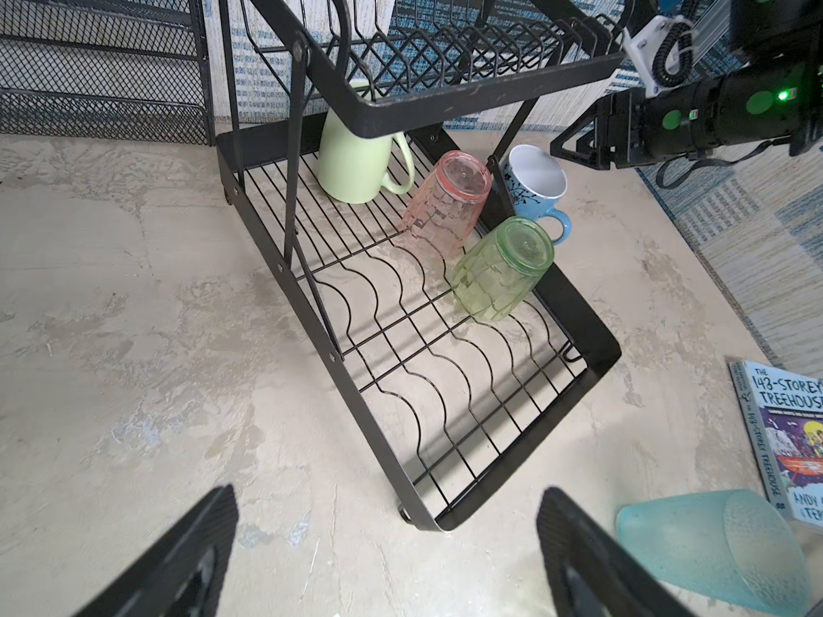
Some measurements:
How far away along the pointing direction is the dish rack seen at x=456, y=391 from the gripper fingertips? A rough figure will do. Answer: Approx. 24 cm
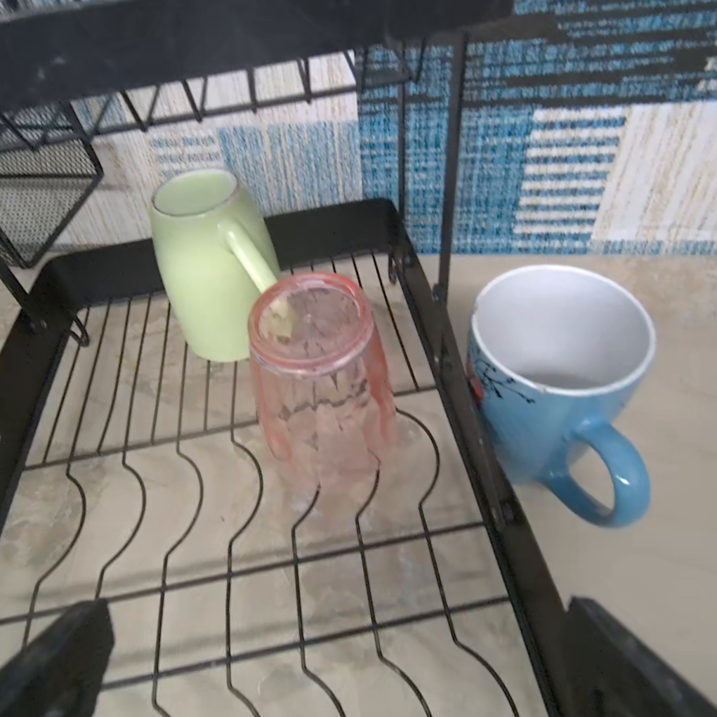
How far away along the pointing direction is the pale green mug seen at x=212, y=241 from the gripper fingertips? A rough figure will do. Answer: Approx. 22 cm
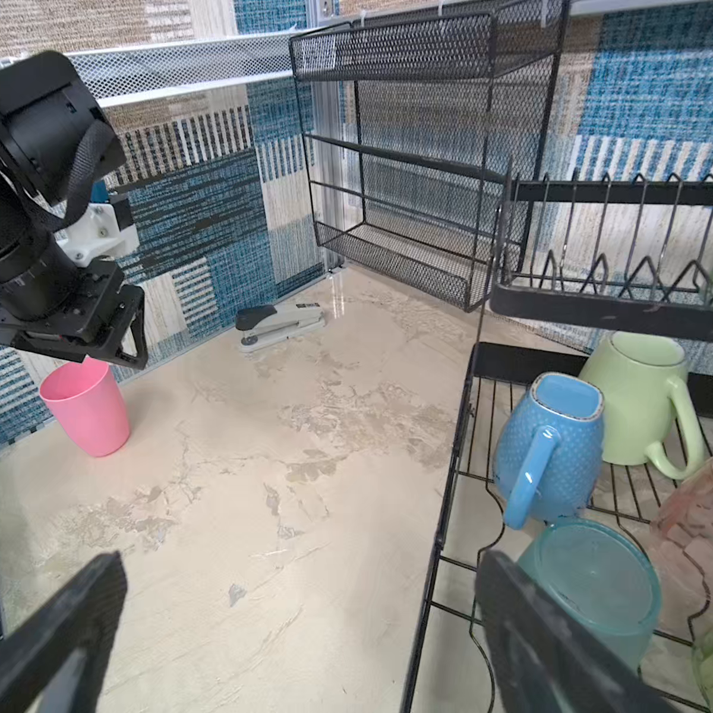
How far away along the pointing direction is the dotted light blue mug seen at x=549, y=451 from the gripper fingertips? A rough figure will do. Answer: Approx. 19 cm
